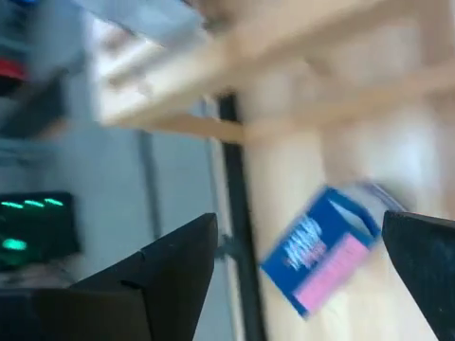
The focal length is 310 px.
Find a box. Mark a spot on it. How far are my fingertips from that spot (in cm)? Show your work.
Where the fingertips would meet: at (298, 227), depth ≈ 11.0 cm
Box: at (315, 259), depth ≈ 17.4 cm
Forward = object depth − fingertip depth = 17.4 − 11.0 = 6.4 cm
Right of the fingertips ≈ 1.5 cm
Down from the fingertips ≈ 2.9 cm
Total distance = √(forward² + right² + down²) = √(6.4² + 1.5² + 2.9²) = 7.2 cm
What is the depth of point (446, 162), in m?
0.225
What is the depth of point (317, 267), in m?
0.173
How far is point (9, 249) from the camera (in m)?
1.481
